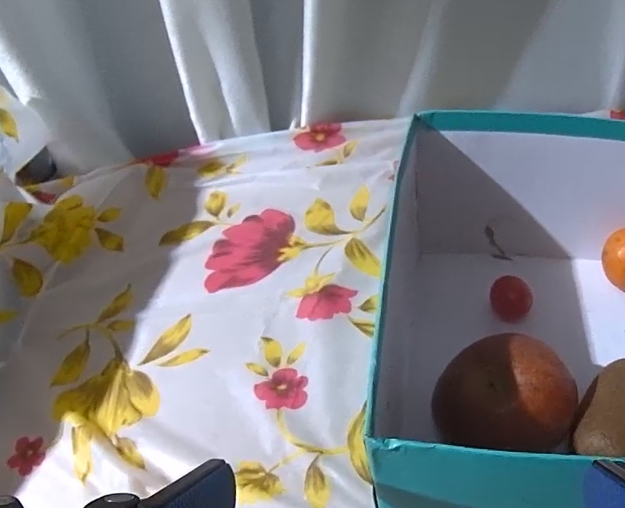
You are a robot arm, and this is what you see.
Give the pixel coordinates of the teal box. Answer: (479, 493)
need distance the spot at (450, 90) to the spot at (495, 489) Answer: The real-world distance between the spot at (450, 90) and the spot at (495, 489) is approximately 40.3 cm.
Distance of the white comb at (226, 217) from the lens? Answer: I'd need a view that shows the white comb, and this one doesn't.
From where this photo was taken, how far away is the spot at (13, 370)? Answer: The spot at (13, 370) is at a depth of 35.3 cm.
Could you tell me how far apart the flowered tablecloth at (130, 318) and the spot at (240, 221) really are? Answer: The actual distance between the flowered tablecloth at (130, 318) and the spot at (240, 221) is close to 11.8 cm.
